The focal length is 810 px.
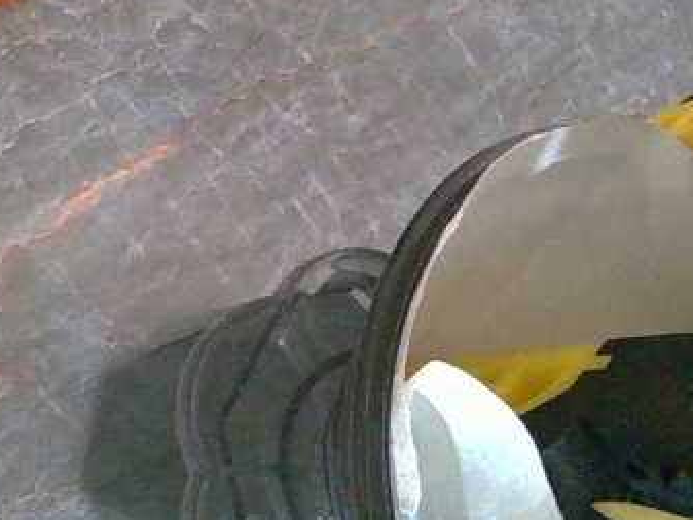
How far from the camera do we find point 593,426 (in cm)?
11.1

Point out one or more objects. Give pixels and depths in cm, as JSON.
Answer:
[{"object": "table", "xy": [89, 62], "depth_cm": 27.6}, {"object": "dripper", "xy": [264, 453], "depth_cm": 17.5}]

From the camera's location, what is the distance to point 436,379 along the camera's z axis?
0.100m

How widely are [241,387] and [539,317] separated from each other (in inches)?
2.83

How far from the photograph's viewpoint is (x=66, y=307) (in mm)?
253

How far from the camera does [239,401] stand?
17.5 cm

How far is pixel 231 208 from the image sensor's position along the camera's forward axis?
0.295m

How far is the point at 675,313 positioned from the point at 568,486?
0.134ft

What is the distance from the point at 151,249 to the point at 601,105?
25.7 centimetres

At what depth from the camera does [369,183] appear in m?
0.333

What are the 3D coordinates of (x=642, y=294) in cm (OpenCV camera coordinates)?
(4.6, 0.5, 13.6)

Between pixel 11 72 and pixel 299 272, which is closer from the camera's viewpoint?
pixel 11 72

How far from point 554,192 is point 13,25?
211 millimetres

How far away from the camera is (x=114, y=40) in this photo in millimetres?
284

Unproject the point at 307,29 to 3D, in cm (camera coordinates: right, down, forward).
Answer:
(-1.7, -9.5, 33.4)

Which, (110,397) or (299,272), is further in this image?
(299,272)

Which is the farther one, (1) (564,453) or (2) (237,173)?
(2) (237,173)

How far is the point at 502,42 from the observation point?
0.397 metres
